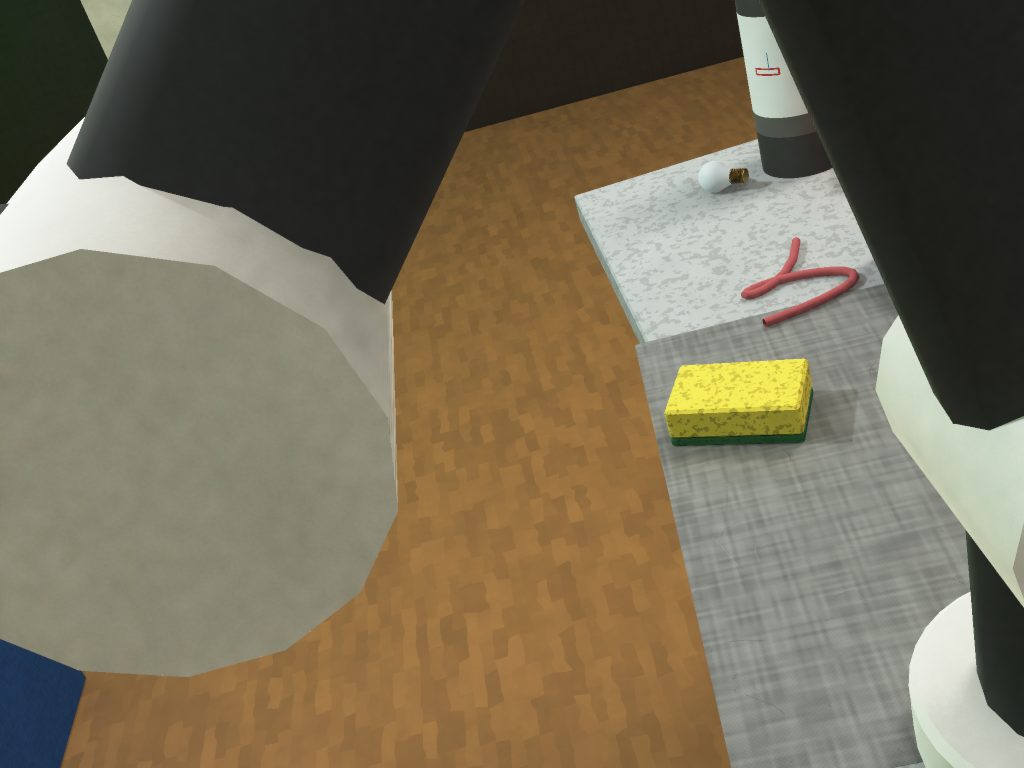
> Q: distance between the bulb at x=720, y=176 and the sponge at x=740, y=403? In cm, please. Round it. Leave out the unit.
38
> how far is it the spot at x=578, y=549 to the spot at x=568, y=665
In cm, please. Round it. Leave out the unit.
25
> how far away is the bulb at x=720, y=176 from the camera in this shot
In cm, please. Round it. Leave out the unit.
102
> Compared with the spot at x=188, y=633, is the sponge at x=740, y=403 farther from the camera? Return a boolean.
True
